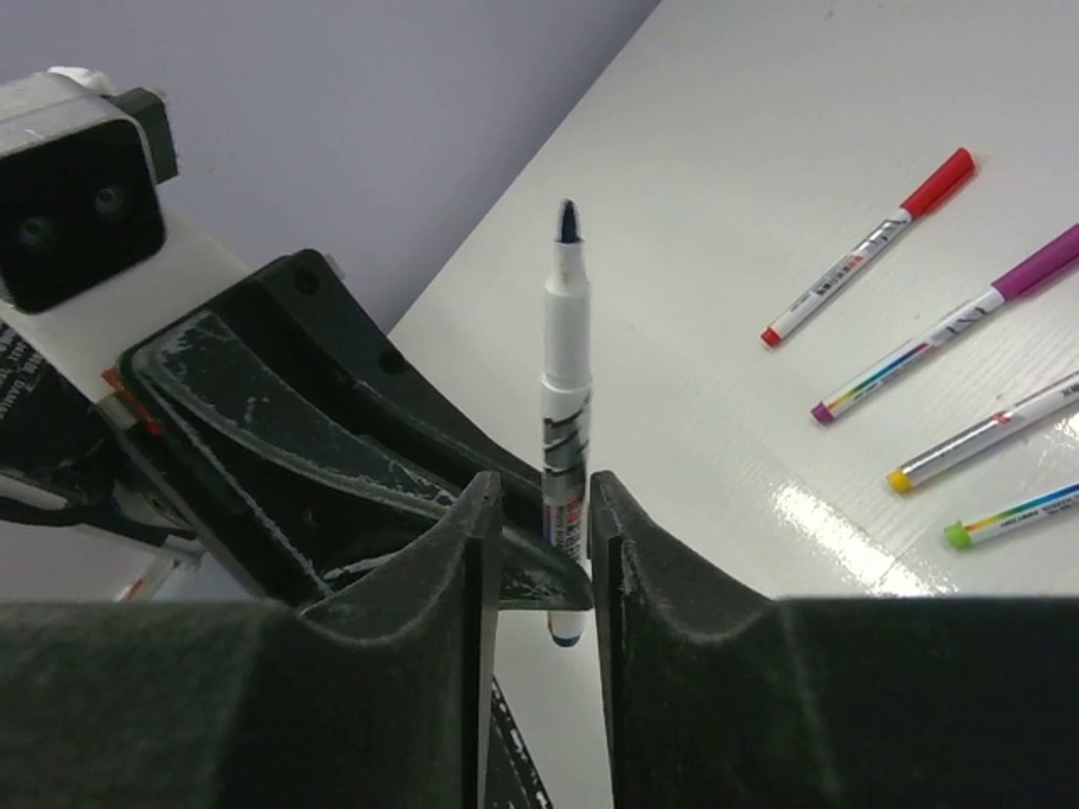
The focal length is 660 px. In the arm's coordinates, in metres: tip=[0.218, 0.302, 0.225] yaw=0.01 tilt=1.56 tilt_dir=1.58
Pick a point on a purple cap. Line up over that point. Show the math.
Purple cap: at (1032, 273)
Spot straight below the gripper: (551, 487)
Offset right in the image ≈ 0.125 m
Offset up in the image ≈ 0.153 m
Image right, in the arm's axes = (cos(yaw), sin(yaw)) = (cos(0.01), sin(0.01)) = (1.000, 0.010)
Image up, in the arm's axes = (-sin(yaw), cos(yaw)) = (-0.010, 1.000)
Move = offset right × image right + offset up × image up = 0.125 × (1.000, 0.010) + 0.153 × (-0.010, 1.000) = (0.123, 0.154) m
Target = tip + move = (0.218, 0.302) + (0.123, 0.154) = (0.341, 0.456) m
Length of the move = √(0.123² + 0.154²) = 0.197 m
Lined up to begin with (within 0.02 m)? 0.197 ≥ 0.02, so no
